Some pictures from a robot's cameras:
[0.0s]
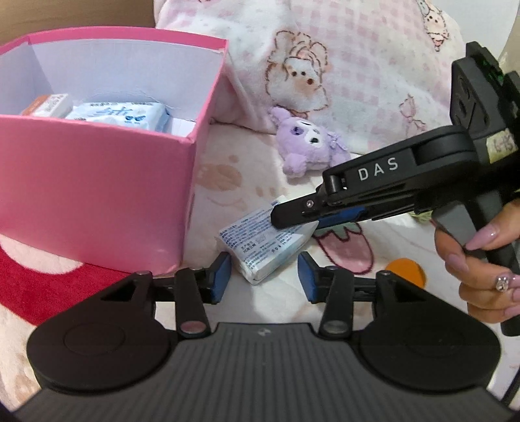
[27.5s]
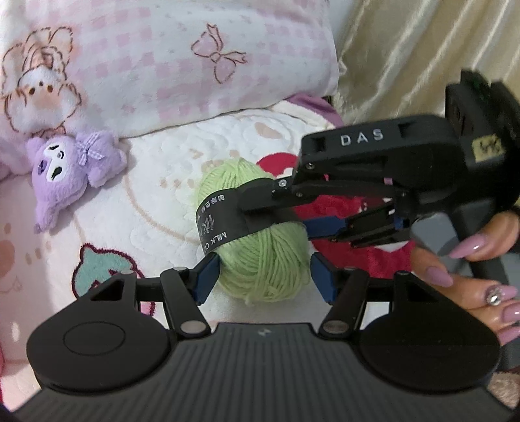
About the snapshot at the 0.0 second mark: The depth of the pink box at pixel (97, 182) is 8.1 centimetres.
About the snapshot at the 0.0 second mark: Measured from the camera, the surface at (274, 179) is 25.2 centimetres away.
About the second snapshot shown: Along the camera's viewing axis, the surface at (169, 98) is 24.6 centimetres out.
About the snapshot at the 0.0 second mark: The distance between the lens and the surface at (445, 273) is 23.0 centimetres.
